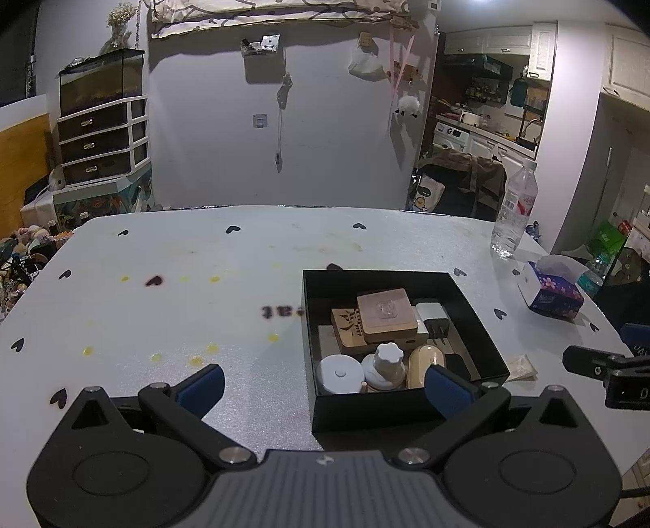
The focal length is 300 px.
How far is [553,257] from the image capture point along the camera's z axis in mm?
426

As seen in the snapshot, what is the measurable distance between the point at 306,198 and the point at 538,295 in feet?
3.39

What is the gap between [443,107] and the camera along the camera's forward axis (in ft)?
8.79

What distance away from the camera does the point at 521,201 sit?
0.52 metres

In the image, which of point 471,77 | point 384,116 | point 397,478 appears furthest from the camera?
point 471,77

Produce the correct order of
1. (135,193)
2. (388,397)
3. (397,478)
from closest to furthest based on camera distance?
1. (397,478)
2. (388,397)
3. (135,193)

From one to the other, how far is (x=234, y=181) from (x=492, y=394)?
127.8 cm

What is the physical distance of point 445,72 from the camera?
2.51 m

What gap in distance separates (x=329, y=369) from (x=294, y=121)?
107.3 centimetres

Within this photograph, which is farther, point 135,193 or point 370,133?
point 370,133

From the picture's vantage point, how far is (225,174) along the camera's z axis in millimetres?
1144

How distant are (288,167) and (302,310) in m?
0.98

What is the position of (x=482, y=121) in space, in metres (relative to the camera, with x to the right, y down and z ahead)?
(1.533, -1.705, 2.296)

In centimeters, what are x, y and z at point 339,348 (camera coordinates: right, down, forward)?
(1.8, 6.2, 36.0)

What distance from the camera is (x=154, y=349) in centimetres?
33.0

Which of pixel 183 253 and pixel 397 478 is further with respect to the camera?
pixel 183 253

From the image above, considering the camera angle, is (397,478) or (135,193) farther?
(135,193)

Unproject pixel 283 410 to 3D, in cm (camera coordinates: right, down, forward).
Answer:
(-4.2, 11.5, 29.3)

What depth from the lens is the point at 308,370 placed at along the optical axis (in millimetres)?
311

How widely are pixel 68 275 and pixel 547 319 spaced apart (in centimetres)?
88.6

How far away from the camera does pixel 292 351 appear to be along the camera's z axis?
35.4 centimetres

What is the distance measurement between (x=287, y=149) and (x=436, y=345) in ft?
3.41

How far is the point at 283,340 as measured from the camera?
36.6cm
